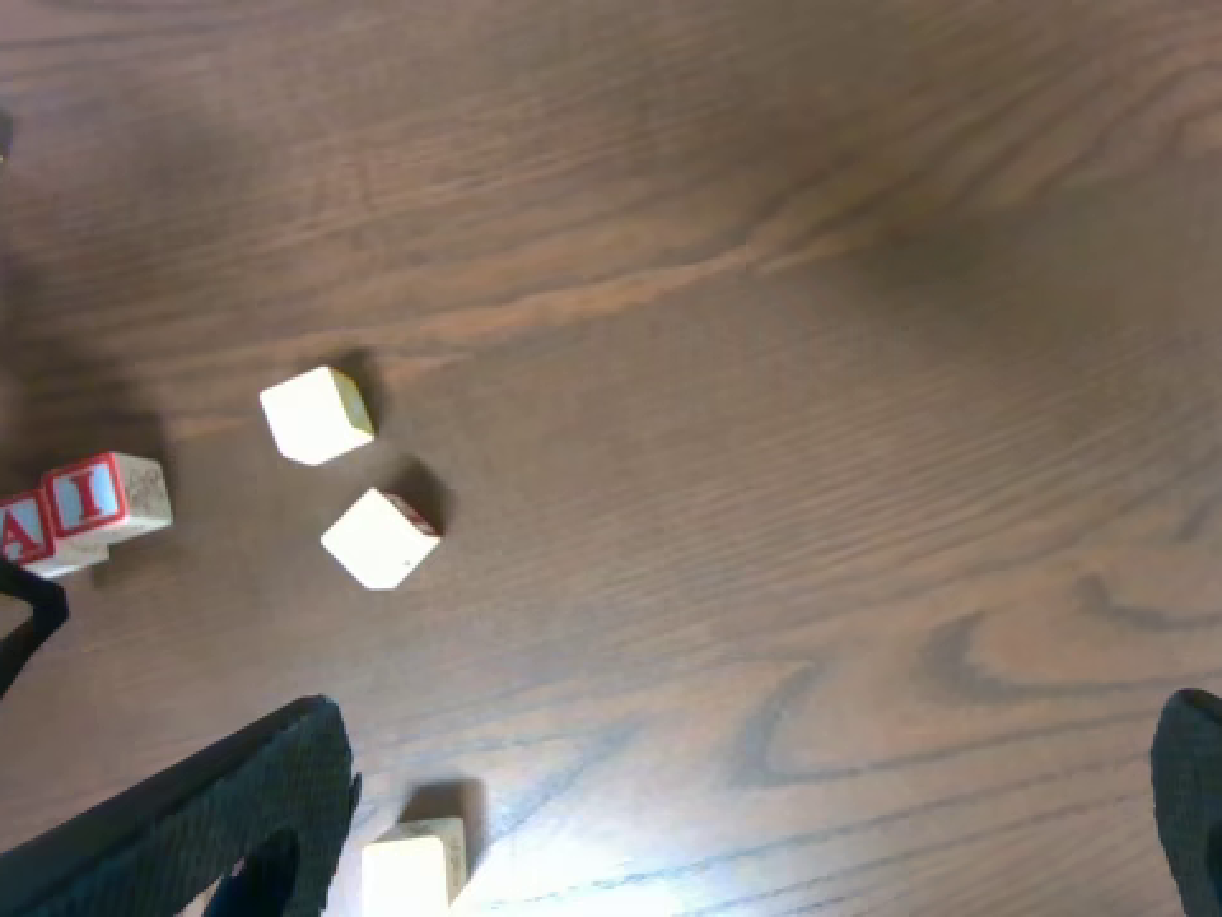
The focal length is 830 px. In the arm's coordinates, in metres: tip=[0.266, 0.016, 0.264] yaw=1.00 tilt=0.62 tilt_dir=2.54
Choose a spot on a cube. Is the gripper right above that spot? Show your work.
Cube: pixel (314, 406)
Going straight down, the gripper lands at: (727, 655)
Offset right in the image ~ -0.176 m
Offset up in the image ~ 0.101 m
Image right, in the arm's axes = (cos(yaw), sin(yaw)) = (cos(1.00), sin(1.00)) = (0.540, 0.841)
Image up, in the arm's axes = (-sin(yaw), cos(yaw)) = (-0.841, 0.540)
Move = offset right * image right + offset up * image up = -0.176 * (0.540, 0.841) + 0.101 * (-0.841, 0.540) = (-0.180, -0.093) m
Target = tip + move = (0.266, 0.016) + (-0.180, -0.093) = (0.086, -0.077) m
Distance to move = sqrt((-0.180)**2 + (-0.093)**2) = 0.203 m
Lined up (within 0.02 m)? 0.203 >= 0.02, so no
